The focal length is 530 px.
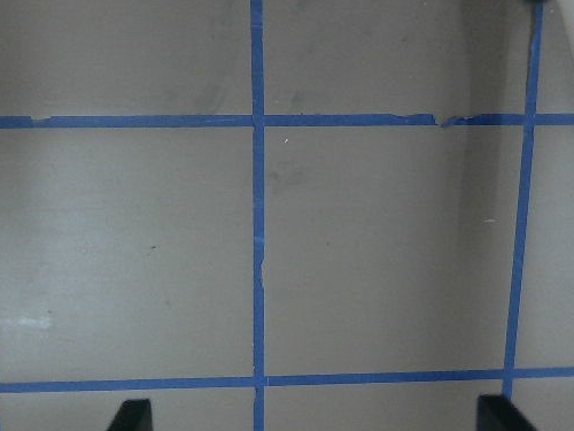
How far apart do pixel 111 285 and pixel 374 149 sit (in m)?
0.260

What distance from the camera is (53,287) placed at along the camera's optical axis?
0.463 metres

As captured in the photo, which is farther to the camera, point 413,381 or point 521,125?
point 413,381

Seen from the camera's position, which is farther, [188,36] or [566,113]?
[566,113]

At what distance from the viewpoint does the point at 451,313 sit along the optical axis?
1.634 feet

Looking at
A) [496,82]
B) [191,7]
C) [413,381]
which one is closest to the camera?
[191,7]

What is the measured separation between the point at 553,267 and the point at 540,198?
6.7cm

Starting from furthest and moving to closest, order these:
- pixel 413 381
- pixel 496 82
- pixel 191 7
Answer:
pixel 413 381
pixel 496 82
pixel 191 7

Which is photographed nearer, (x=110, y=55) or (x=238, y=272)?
(x=110, y=55)

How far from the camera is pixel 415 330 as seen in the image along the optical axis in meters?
0.498

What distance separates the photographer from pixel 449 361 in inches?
19.94

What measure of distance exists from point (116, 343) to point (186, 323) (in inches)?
2.59

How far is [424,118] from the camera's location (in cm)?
46.4

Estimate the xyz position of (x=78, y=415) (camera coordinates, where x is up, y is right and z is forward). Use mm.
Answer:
(-185, -193, 486)

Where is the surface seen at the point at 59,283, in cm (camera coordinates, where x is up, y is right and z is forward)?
(-6.0, -20.0, 46.3)

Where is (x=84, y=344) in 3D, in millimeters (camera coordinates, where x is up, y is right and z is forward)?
(-116, -183, 475)

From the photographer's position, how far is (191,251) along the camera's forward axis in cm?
46.8

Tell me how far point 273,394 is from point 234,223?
0.167 m

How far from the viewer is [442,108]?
46.3 centimetres

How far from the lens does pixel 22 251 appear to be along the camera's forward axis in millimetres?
455

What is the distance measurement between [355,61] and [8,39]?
11.16 inches

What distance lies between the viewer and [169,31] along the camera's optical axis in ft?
1.421
